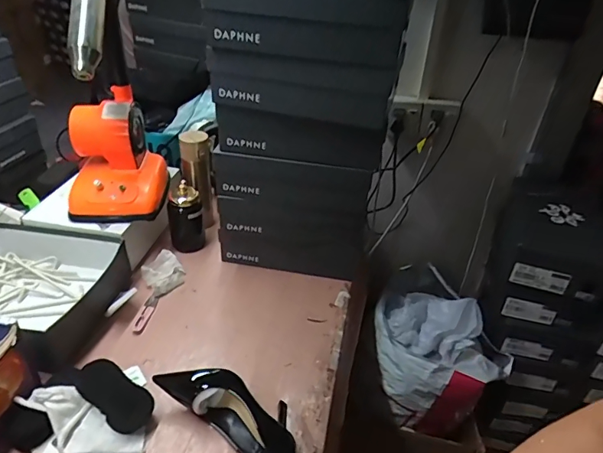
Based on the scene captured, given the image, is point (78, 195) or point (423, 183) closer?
point (78, 195)

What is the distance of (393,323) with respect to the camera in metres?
1.013

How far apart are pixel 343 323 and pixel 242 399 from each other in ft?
0.914

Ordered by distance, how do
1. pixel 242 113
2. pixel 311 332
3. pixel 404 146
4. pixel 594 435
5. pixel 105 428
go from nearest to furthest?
pixel 594 435, pixel 105 428, pixel 242 113, pixel 311 332, pixel 404 146

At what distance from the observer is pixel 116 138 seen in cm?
91.8

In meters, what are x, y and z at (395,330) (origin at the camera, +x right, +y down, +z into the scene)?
(0.205, 0.227, 1.000)

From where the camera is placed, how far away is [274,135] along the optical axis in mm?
798

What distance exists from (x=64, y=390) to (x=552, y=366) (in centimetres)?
95.3

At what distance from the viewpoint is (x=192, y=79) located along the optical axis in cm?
127.6

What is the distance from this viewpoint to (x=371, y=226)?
123.2 cm

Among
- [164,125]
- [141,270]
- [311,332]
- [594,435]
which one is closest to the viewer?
[594,435]

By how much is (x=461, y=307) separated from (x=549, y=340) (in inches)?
7.34

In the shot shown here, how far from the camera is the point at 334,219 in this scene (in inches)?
36.43

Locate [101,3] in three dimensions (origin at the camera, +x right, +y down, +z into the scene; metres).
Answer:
(-0.339, -0.378, 0.773)

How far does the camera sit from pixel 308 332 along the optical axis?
0.877 metres

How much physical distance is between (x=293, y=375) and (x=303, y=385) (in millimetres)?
26

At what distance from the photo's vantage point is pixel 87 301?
2.775 ft

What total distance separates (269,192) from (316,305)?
24.9cm

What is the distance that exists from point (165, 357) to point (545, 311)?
0.761m

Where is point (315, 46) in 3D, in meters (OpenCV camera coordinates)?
(0.021, -0.264, 0.669)

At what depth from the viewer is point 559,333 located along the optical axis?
37.47 inches

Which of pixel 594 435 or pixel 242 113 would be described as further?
pixel 242 113

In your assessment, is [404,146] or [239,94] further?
[404,146]
